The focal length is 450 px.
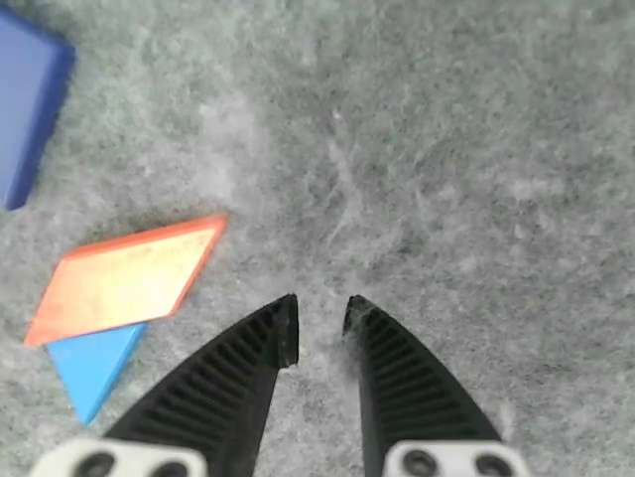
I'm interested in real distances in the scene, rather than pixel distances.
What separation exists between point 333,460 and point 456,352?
59mm

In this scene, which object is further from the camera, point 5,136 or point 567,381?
point 567,381

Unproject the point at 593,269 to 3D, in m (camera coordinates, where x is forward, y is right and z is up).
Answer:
(0.131, 0.077, -0.009)

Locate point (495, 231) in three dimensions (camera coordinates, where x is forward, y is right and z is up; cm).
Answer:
(12.8, 4.8, 0.2)

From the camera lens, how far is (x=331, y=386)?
14.8 centimetres

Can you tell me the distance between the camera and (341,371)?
14.6 cm

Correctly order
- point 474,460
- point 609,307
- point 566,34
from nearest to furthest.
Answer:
1. point 474,460
2. point 566,34
3. point 609,307

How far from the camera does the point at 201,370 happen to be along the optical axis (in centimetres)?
9.9

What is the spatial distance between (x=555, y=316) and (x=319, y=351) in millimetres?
73

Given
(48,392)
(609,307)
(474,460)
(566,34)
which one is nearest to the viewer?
(474,460)

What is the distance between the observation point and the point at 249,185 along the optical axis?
12.7 cm

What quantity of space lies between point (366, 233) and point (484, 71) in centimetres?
5.2

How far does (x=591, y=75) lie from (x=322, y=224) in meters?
0.080

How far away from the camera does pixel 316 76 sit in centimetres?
11.7

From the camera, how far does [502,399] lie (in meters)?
0.146

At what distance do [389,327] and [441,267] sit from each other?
29mm

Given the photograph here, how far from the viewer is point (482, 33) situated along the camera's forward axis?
0.113 metres

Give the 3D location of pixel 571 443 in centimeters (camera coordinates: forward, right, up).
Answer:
(15.0, 8.2, -6.8)

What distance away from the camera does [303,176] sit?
125mm

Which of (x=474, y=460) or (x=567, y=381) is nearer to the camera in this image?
(x=474, y=460)

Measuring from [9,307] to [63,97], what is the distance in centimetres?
7.2

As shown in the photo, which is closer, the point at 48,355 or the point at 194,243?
the point at 194,243

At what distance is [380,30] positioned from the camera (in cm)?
11.3
